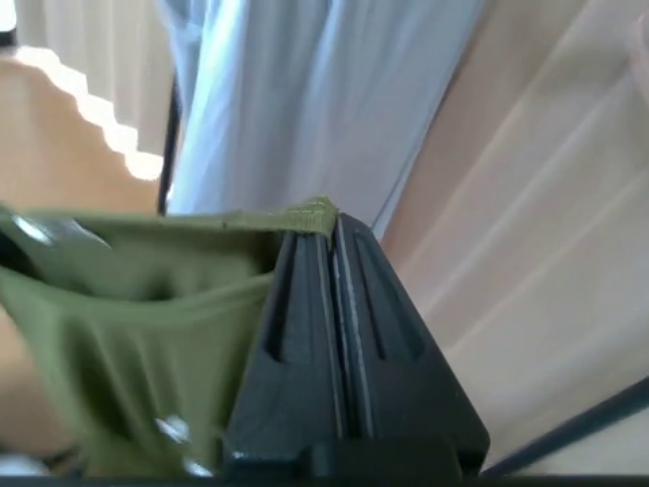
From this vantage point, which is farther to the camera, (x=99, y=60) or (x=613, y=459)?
(x=99, y=60)

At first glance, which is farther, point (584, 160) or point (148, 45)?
point (148, 45)

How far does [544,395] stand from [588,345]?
14.4cm

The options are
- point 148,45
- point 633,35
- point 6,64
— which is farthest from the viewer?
point 6,64

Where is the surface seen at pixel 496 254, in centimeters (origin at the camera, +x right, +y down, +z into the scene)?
(27.8, 1.9, 73.6)

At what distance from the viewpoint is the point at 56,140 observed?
1.309 meters

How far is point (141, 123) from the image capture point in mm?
1161

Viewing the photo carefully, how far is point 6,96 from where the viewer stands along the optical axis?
4.507 feet

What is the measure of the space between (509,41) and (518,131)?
0.394 feet

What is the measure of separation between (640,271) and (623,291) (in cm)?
3.9

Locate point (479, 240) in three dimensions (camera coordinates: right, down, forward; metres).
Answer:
(0.252, -0.005, 0.741)

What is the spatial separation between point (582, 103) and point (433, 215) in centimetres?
26.9

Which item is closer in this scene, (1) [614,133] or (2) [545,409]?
(1) [614,133]

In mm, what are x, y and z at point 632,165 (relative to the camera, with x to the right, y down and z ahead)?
(386, -98, 580)

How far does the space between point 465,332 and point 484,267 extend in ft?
0.490

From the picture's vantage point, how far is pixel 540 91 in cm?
59.7

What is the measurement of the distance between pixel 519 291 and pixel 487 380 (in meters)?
0.220

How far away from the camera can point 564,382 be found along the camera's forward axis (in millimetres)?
770

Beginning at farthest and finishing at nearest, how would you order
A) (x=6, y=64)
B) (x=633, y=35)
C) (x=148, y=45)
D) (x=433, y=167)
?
1. (x=6, y=64)
2. (x=148, y=45)
3. (x=433, y=167)
4. (x=633, y=35)

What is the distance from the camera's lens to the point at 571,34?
552mm

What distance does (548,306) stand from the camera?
0.724m

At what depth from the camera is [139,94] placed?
1.099 meters

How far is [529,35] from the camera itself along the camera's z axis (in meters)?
0.576
